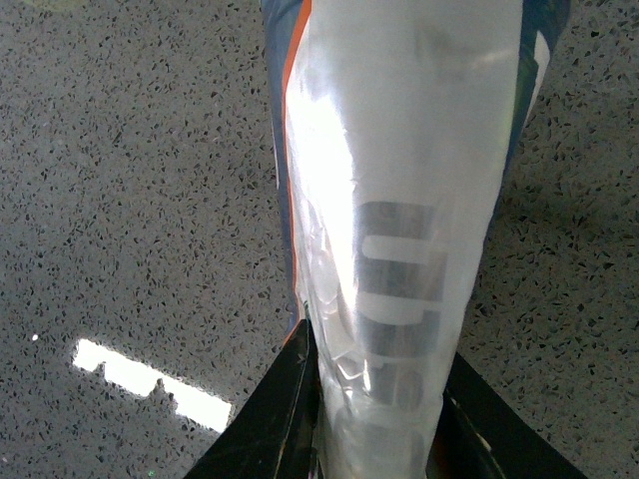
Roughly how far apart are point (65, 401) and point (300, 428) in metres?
0.180

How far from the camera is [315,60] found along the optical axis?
6.4 cm

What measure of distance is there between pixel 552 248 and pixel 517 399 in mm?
54

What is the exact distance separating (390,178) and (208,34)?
15.4 cm

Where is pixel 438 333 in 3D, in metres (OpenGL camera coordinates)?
(0.019, -0.014, -0.064)

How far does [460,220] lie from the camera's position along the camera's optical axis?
61 millimetres

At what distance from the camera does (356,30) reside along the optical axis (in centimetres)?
6.0

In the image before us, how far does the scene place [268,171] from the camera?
0.542 feet

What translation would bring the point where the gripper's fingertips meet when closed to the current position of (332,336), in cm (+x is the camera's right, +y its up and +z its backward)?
(-0.6, 0.7, 3.2)

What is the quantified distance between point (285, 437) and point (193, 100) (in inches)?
6.21

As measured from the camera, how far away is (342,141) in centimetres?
6.3

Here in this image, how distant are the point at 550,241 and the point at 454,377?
0.087 m

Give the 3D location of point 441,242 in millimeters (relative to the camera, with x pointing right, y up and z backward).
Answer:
(19, 0, -61)

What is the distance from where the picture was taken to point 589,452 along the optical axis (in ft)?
0.431

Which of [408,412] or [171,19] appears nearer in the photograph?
[408,412]

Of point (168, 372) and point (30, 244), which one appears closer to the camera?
point (168, 372)

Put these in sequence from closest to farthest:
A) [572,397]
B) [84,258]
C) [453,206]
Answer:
1. [453,206]
2. [572,397]
3. [84,258]

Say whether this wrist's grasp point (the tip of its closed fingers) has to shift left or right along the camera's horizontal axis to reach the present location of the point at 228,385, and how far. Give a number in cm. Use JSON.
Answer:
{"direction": "left", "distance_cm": 4.7}

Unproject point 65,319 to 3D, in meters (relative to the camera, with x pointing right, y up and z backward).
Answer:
(-0.125, -0.037, -0.194)

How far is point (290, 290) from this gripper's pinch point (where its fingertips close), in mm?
64

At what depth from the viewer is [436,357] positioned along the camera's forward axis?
0.065 meters

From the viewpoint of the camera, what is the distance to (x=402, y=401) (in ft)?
0.214

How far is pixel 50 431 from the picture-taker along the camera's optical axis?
0.641 feet

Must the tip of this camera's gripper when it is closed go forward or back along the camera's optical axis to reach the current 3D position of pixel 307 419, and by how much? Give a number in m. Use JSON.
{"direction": "back", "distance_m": 0.027}

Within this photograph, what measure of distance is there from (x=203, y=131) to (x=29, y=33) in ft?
0.398

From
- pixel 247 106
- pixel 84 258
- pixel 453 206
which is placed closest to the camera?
pixel 453 206

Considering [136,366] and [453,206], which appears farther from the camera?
[136,366]
